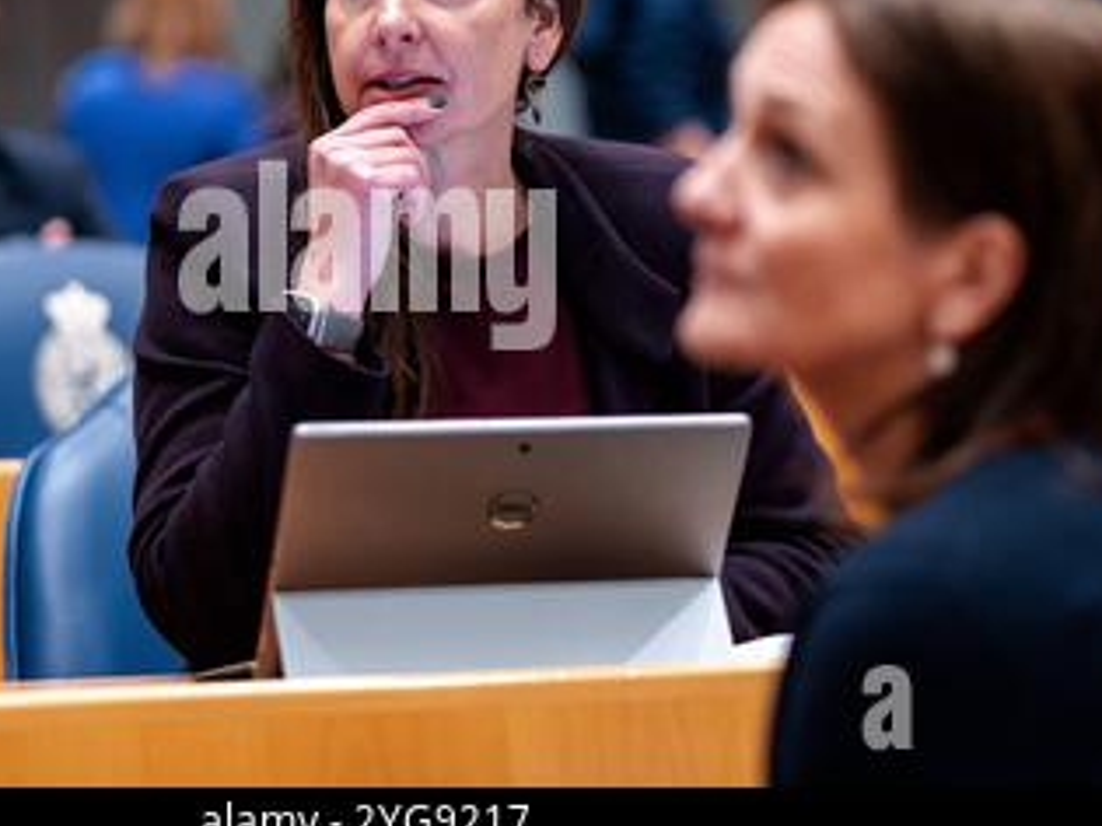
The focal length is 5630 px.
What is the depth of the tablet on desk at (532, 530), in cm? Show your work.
Endpoints: (270, 554), (726, 542)
True span ≈ 29.2 cm
Span in pixels = √((726 − 270)² + (554 − 542)²) = 456 px
Distance from the camera = focal length × true span / span in pixels = 5630 × 29.2 / 456 = 360.5 cm
